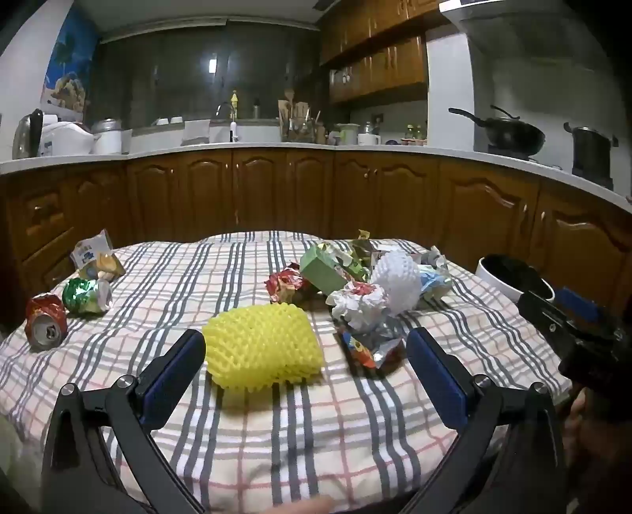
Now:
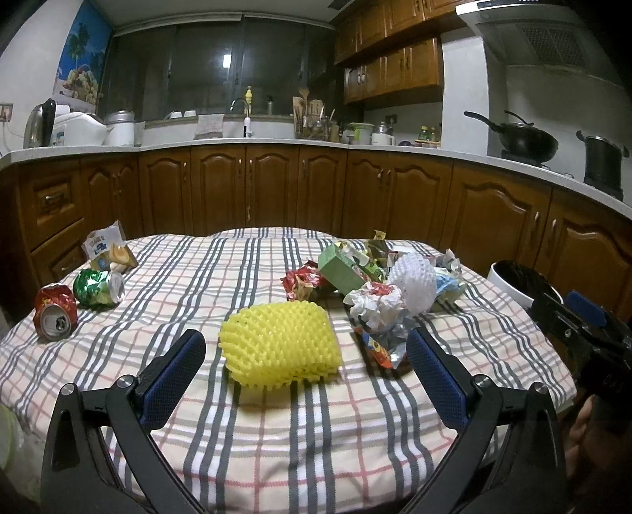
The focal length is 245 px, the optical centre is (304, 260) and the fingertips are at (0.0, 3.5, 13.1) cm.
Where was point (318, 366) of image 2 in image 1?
[300, 367]
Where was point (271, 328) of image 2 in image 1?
[249, 331]
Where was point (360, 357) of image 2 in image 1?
[343, 357]
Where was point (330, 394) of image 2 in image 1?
[312, 395]
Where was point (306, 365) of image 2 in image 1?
[287, 367]
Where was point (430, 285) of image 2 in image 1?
[414, 282]
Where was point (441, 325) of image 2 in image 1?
[427, 322]
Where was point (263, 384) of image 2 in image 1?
[244, 387]
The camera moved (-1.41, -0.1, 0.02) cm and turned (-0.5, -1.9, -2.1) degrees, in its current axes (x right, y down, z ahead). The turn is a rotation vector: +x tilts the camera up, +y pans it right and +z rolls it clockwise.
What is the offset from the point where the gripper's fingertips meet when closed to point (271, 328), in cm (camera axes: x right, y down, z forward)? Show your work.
Same point in image 1: (249, 331)
Lens distortion: too large to triangulate
Depth by eye ≈ 19.5 cm
Right of the camera ≈ -2.7 cm
Down from the camera ≈ 5.6 cm
Offset = (right, down, depth) − fingertips = (-2.7, 5.6, 19.5) − (0.0, 3.5, 13.1) = (-2.7, 2.1, 6.4) cm
If I closed now, would that point be between the fingertips? no
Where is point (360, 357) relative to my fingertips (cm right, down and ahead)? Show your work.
Same point in image 1: (343, 357)
Lens distortion: too large to triangulate
Depth by eye ≈ 24.1 cm
Right of the camera ≈ 6.0 cm
Down from the camera ≈ 10.3 cm
Offset = (right, down, depth) − fingertips = (6.0, 10.3, 24.1) − (0.0, 3.5, 13.1) = (6.0, 6.8, 11.0) cm
If I closed now, would that point be between the fingertips? no
